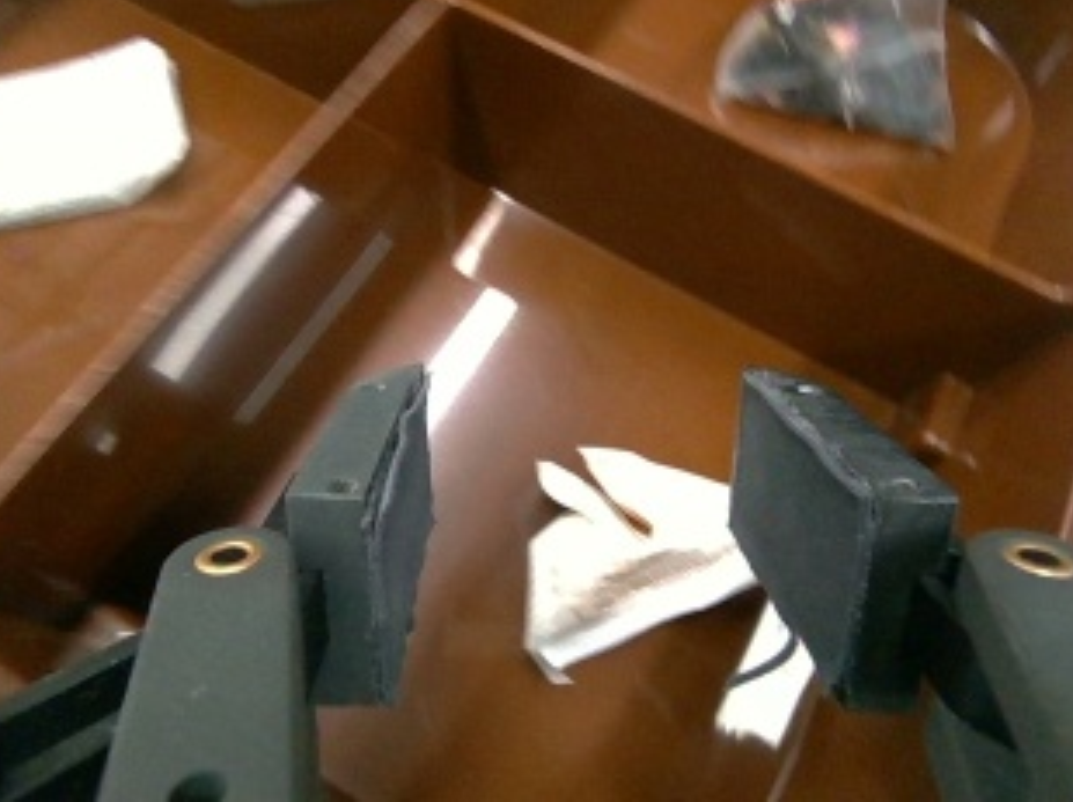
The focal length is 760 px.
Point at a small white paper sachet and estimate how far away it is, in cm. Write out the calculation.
Location: (633, 557)
Edges: (581, 481), (655, 626)
Apparent span = √((655 − 581)² + (626 − 481)²) = 163 px
Physical span ≈ 3.1 cm
Depth = focal length × physical span / apparent span = 760 × 3.1 / 163 = 14.5 cm
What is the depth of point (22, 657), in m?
0.096
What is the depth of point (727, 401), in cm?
16.2
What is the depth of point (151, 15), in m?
0.192
